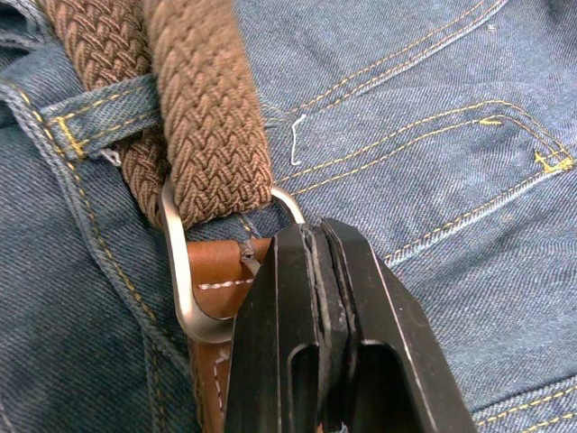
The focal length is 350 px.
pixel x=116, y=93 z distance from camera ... 10cm
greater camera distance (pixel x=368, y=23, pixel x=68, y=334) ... pixel x=368, y=23
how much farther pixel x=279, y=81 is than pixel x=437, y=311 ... 3cm
